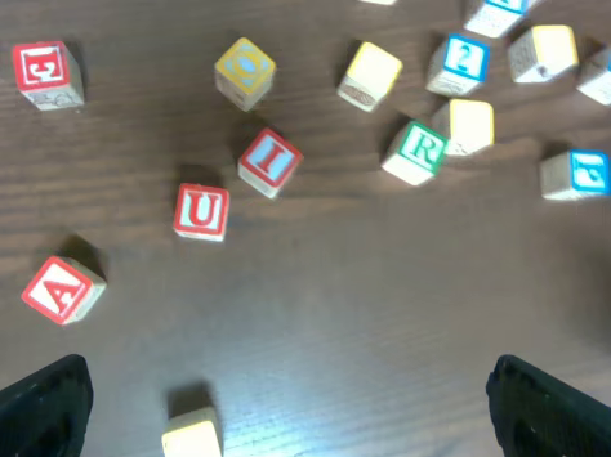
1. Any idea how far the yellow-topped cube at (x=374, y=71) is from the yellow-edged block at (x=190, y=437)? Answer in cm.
I'd say 25.8 cm.
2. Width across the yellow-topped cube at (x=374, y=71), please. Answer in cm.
About 3.1 cm across.
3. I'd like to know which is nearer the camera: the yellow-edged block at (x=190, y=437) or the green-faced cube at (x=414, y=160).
The yellow-edged block sits closer.
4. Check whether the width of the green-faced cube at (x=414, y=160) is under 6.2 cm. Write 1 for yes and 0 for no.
1
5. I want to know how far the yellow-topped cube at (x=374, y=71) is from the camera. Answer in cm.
Roughly 28.3 cm.
